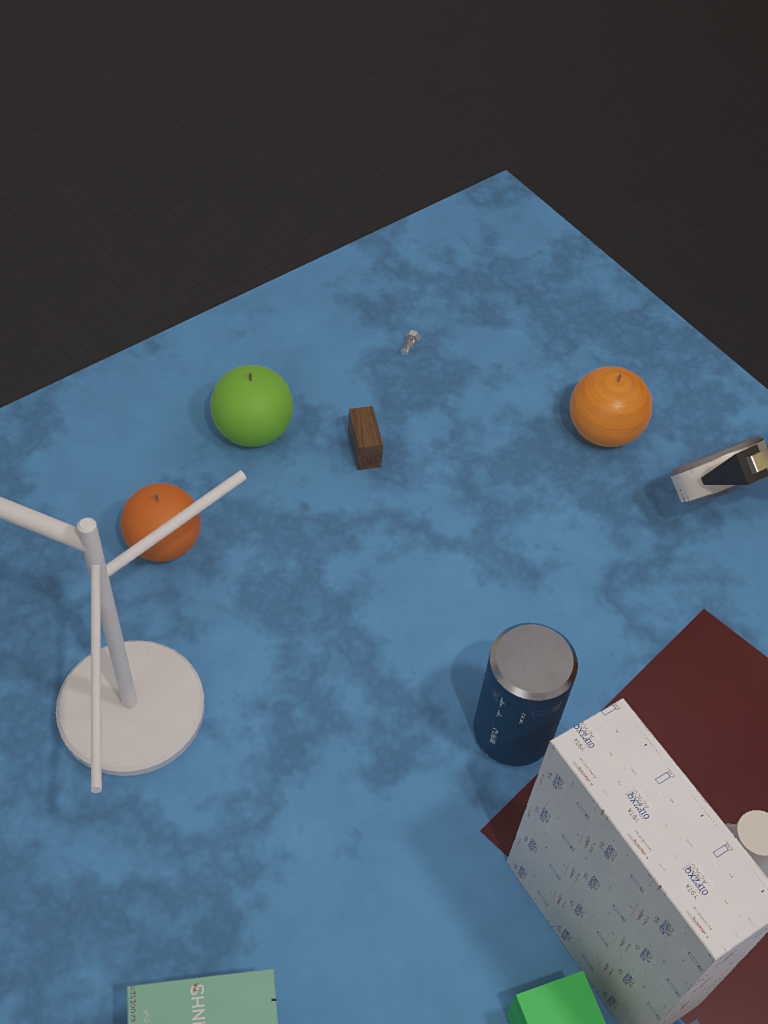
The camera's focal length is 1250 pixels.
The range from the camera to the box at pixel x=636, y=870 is 758 mm.
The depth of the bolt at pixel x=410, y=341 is 1268 mm.
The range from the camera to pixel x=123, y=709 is 1006 mm.
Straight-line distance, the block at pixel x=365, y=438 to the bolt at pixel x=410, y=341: 157 mm.
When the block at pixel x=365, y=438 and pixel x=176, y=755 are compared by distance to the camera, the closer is pixel x=176, y=755.
